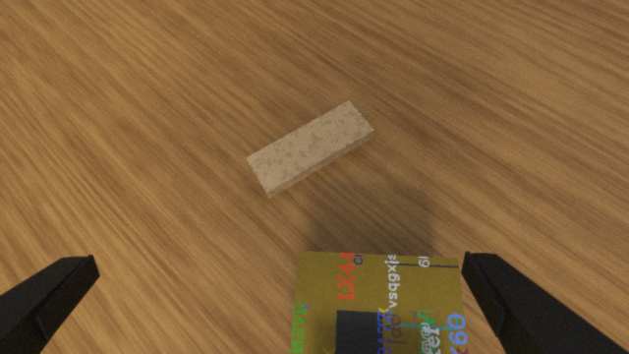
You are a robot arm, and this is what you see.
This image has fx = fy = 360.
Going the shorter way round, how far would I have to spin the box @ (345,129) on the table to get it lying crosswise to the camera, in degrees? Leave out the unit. 32
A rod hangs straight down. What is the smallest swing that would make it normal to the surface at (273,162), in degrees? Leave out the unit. 0
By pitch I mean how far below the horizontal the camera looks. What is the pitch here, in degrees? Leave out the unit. 65
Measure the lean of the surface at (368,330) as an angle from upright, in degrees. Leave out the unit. 90
